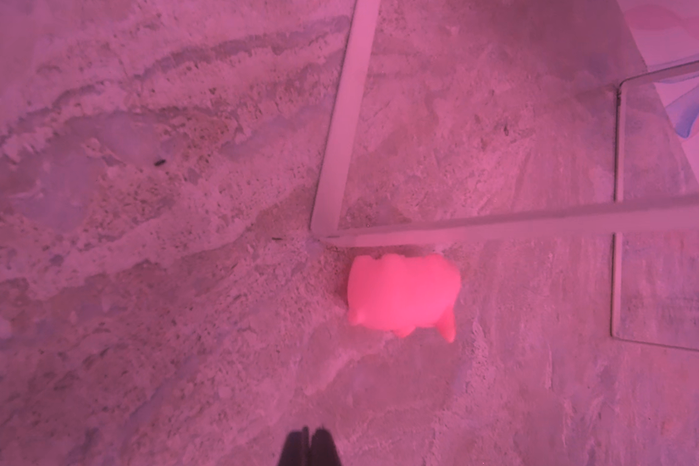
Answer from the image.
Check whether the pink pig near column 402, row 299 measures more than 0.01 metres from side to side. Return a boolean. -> True
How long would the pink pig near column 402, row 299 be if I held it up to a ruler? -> 0.044 metres
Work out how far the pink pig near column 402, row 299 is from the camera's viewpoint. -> 0.147 metres
